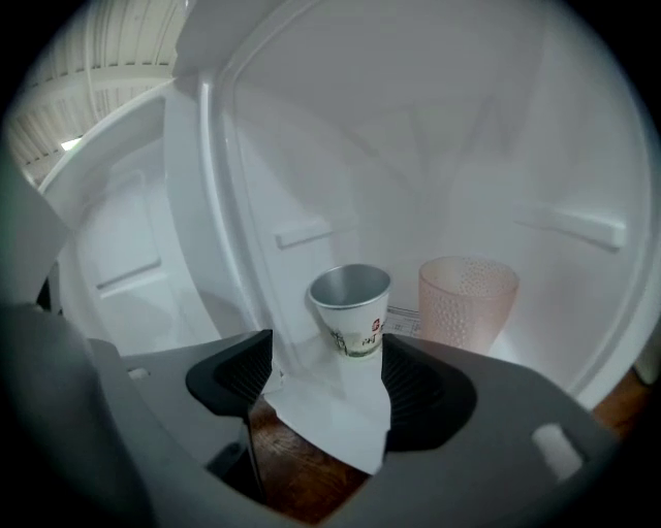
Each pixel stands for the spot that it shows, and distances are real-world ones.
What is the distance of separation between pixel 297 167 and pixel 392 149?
124mm

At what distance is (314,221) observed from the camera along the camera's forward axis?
167 mm

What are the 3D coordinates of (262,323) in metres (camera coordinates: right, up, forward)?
(-0.059, -0.057, 0.128)

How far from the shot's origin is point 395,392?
64 mm

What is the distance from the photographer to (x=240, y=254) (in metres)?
0.113

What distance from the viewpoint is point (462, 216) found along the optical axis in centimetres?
14.3

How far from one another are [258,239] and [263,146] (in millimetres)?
86

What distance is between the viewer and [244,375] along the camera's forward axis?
0.185 feet

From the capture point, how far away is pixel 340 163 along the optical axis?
0.195m

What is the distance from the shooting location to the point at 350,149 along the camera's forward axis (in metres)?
0.196

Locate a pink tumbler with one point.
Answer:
(467, 304)

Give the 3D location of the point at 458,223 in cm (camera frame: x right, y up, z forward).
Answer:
(15.2, 4.3, 14.9)

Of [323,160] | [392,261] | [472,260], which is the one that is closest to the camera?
[472,260]

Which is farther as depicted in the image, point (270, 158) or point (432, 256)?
point (432, 256)

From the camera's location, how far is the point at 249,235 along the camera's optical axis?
0.379 feet

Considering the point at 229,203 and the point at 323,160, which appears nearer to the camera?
the point at 229,203

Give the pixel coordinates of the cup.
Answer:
(350, 308)

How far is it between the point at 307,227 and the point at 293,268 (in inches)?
1.80

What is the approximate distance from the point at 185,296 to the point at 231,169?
0.444 feet
